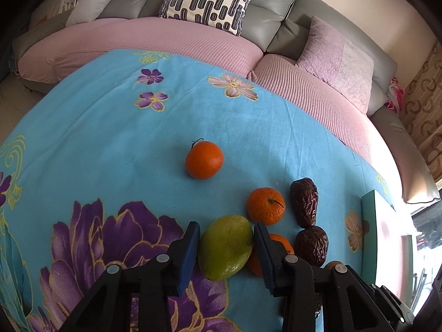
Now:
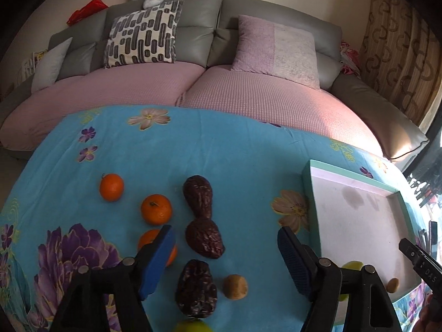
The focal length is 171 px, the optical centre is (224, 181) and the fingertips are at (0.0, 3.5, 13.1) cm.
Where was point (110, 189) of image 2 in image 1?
[209, 164]
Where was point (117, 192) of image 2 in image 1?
[216, 169]
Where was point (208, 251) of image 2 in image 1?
[317, 263]
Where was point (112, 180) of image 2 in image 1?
[212, 151]
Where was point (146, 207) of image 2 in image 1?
[261, 203]
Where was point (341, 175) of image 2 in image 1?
[385, 209]
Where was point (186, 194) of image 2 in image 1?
[296, 196]
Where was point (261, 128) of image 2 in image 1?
[336, 141]
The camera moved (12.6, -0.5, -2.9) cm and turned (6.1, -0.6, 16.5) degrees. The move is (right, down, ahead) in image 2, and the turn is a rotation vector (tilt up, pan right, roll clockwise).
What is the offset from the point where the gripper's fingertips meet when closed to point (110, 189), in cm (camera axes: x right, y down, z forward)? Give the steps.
Same point in image 1: (209, 164)
Lens distortion: too large to triangulate
Depth ≈ 17.2 cm
Right of the camera ≈ -13.8 cm
Down from the camera ≈ 1.0 cm
From the fingertips = (right, down, depth) − fingertips = (-13.8, 1.0, 17.2) − (0.0, 3.5, 13.1) = (-13.8, -2.5, 4.1) cm
Would the fingertips close on that exact spot? no
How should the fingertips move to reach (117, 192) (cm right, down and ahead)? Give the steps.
Same point in image 1: (216, 169)
Lens distortion: too large to triangulate
Depth ≈ 18.0 cm
Right of the camera ≈ -13.2 cm
Down from the camera ≈ 1.3 cm
From the fingertips = (right, down, depth) − fingertips = (-13.2, 1.3, 18.0) − (0.0, 3.5, 13.1) = (-13.2, -2.2, 4.9) cm
Would the fingertips close on that exact spot? no
